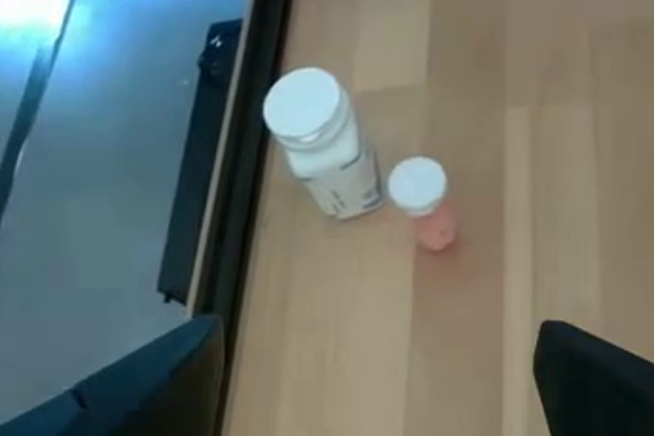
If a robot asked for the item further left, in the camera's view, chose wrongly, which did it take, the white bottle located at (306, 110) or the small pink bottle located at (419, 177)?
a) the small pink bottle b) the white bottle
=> a) the small pink bottle
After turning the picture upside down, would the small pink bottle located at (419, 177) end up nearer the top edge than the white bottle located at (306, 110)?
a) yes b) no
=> a) yes
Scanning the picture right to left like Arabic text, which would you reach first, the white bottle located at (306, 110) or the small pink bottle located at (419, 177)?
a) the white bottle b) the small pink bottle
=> b) the small pink bottle
